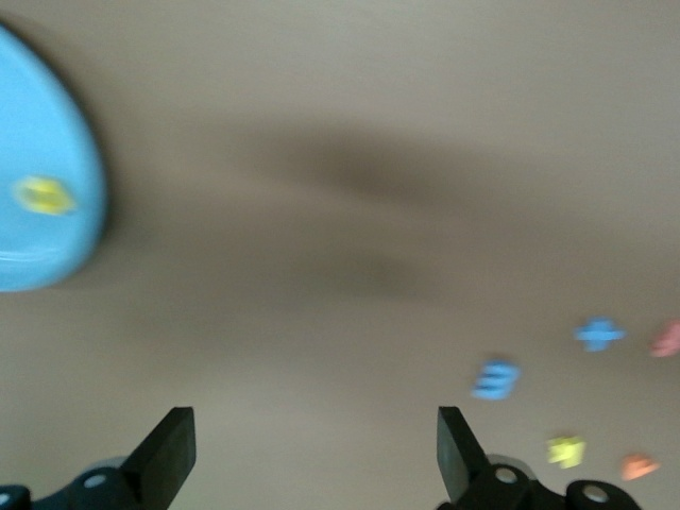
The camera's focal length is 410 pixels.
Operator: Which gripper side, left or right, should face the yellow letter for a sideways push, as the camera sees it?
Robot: Left
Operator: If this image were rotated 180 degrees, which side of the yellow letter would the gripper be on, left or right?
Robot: Left
